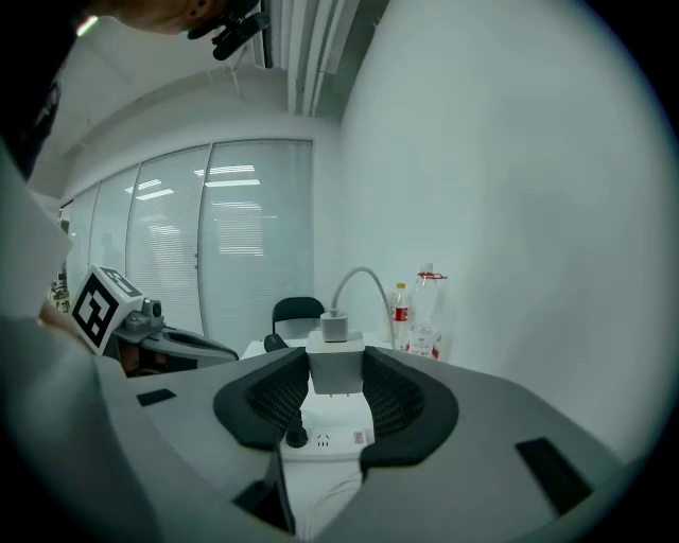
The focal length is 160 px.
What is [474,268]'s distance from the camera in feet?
0.984

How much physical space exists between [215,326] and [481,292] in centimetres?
182.6

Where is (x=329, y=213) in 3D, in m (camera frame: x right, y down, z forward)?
(-0.088, -0.516, 1.433)

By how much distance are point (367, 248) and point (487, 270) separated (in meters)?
0.652

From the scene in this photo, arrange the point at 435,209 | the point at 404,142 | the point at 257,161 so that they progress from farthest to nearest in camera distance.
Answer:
the point at 257,161
the point at 404,142
the point at 435,209

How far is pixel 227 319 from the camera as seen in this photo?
1.276 metres

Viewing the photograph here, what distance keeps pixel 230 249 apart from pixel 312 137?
1390 mm

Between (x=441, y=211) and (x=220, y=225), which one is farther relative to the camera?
(x=220, y=225)

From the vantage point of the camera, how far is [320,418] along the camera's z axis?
0.860 ft

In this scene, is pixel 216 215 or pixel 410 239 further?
pixel 216 215

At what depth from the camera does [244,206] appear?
1.290 meters

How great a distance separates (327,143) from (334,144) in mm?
78

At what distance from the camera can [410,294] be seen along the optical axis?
534 millimetres

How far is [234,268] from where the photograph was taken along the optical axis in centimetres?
128.9

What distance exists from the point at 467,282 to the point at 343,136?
1704mm

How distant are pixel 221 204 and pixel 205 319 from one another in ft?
3.613

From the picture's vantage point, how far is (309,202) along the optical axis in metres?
1.413

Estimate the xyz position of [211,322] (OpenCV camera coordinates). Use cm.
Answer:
(-120.1, 50.6, 124.0)

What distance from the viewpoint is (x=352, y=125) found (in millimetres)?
1043

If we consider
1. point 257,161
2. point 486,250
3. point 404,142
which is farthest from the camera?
point 257,161

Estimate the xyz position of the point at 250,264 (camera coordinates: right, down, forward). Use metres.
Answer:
(-0.781, -0.043, 1.319)

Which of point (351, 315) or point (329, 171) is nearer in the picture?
point (351, 315)

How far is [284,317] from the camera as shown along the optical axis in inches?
49.08
